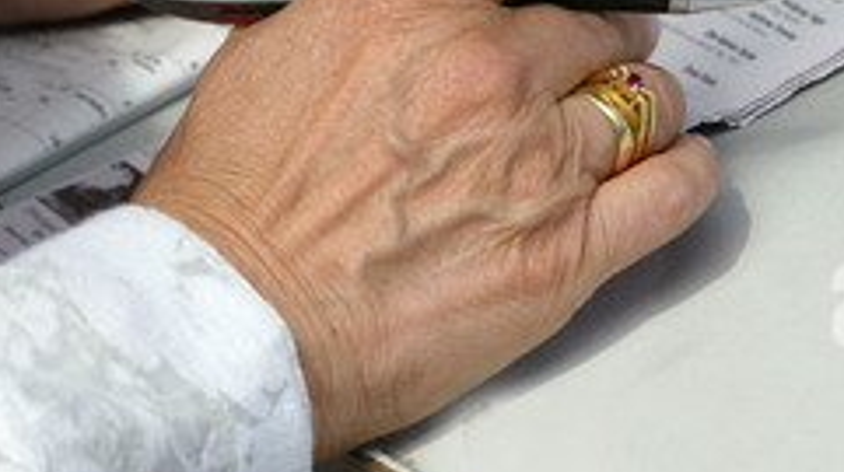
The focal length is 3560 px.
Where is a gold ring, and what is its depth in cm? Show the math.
Pixel: (625, 110)
Endpoints: (607, 68), (639, 159)
Apparent size = √((639 − 607)² + (159 − 68)²) = 96 px
Actual size ≈ 1.9 cm
Distance = focal length × actual size ÷ apparent size = 3560 × 1.9 ÷ 96 = 70.5 cm
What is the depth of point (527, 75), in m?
0.703
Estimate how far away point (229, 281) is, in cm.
66.8
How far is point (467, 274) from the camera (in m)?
0.686
